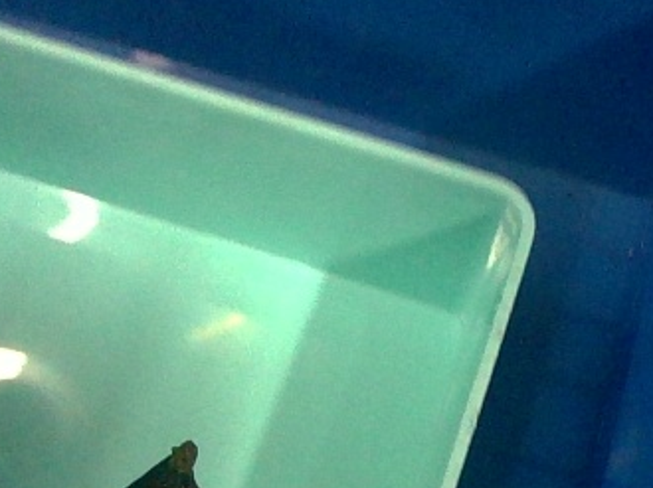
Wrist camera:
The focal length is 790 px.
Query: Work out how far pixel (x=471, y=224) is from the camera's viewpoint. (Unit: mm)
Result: Depth: 241 mm.
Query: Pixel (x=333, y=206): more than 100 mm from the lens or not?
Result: Yes.
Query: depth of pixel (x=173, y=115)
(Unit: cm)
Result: Close to 25.2 cm.
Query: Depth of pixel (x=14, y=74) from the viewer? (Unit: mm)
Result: Around 268 mm.
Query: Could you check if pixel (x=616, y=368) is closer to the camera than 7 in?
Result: No.
